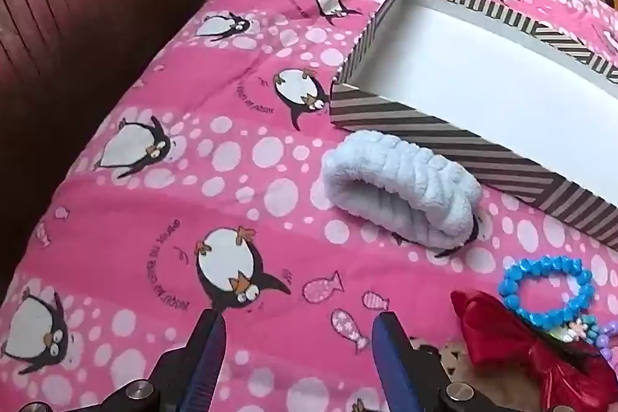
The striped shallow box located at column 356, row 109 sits 214 millimetres from the camera.
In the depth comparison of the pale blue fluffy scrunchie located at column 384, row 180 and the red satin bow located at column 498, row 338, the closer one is the red satin bow.
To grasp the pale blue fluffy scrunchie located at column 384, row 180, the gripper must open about 48 millimetres.
